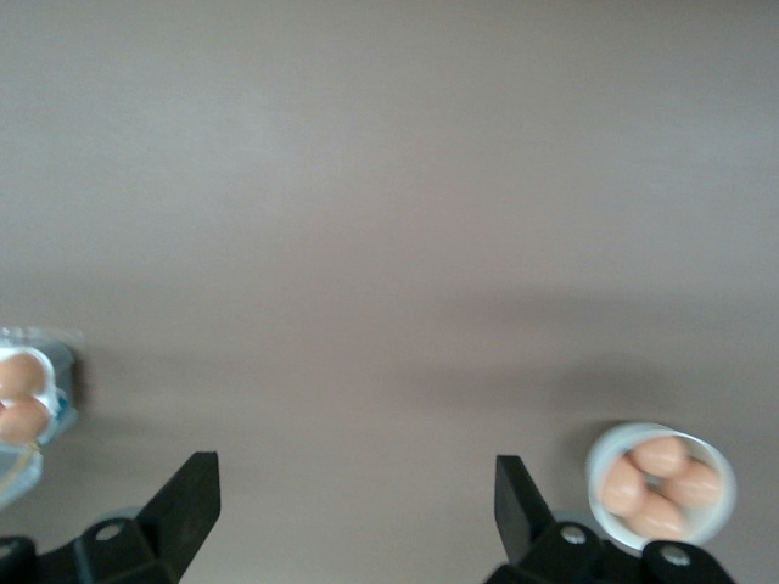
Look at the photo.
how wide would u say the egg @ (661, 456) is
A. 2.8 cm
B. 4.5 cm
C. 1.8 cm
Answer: B
